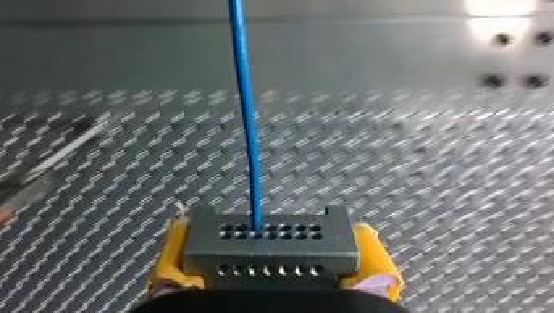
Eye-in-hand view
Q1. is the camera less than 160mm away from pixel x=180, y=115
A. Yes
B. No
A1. B

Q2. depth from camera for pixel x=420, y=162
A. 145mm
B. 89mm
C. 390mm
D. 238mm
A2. C

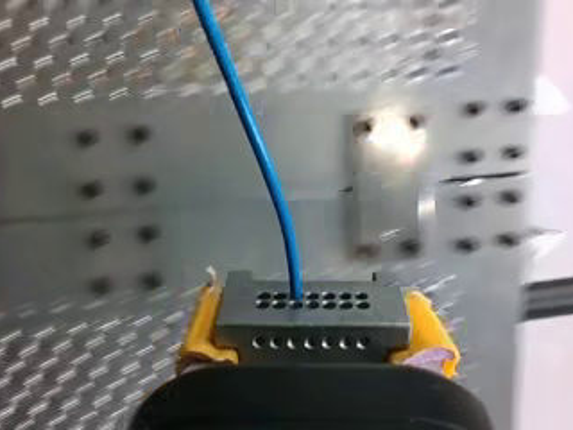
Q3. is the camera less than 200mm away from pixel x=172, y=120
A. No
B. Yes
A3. A

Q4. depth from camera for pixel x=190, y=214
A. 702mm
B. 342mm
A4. B

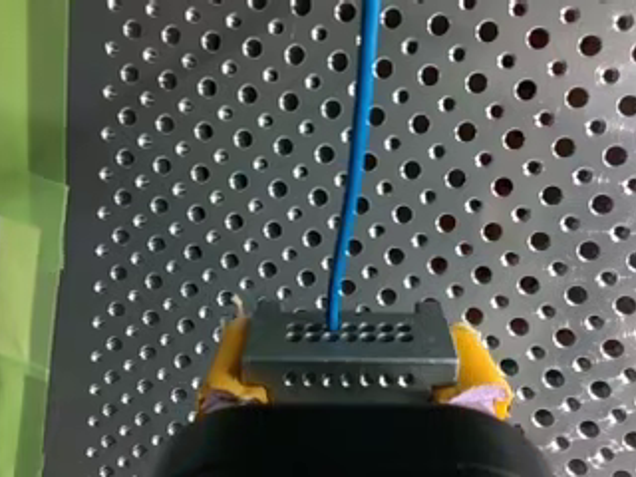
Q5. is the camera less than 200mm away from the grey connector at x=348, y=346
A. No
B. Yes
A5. B

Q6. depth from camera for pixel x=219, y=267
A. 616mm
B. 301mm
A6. B

